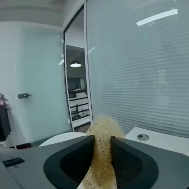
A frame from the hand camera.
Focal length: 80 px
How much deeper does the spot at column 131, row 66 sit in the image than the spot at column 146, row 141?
19.8 cm.
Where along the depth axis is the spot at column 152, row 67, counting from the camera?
40.9 cm.
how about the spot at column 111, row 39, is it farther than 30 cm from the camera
Yes.
